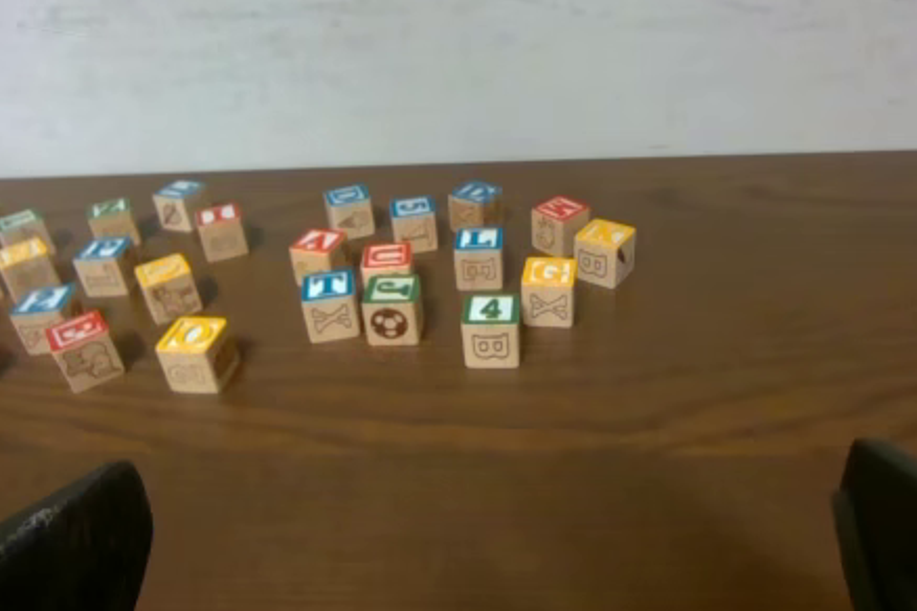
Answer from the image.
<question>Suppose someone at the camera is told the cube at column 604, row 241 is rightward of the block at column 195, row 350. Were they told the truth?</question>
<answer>yes</answer>
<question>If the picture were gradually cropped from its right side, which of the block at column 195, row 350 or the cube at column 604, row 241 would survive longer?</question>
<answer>the block</answer>
